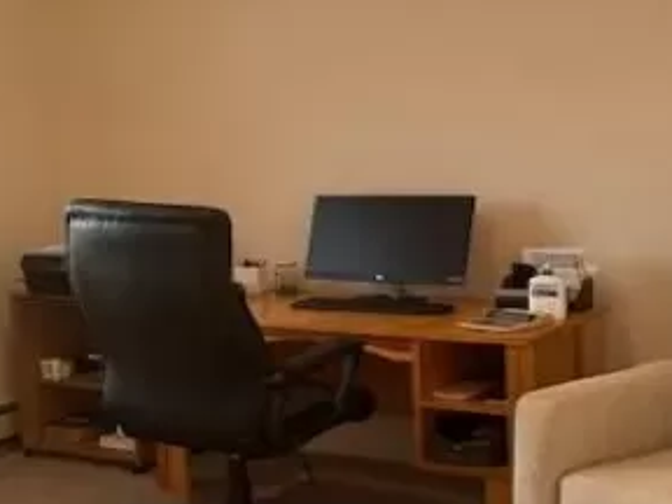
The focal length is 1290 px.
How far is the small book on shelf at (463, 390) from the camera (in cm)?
371.7
